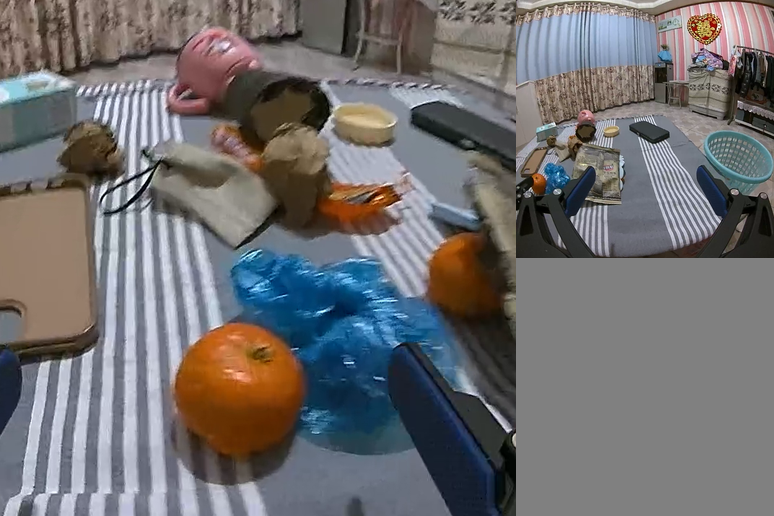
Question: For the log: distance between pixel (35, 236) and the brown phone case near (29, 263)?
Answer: 0.027 meters.

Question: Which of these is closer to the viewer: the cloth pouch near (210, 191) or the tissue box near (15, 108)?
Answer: The cloth pouch.

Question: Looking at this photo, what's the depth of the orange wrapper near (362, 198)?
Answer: 0.287 meters.

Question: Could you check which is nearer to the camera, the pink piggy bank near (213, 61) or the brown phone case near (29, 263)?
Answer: The brown phone case.

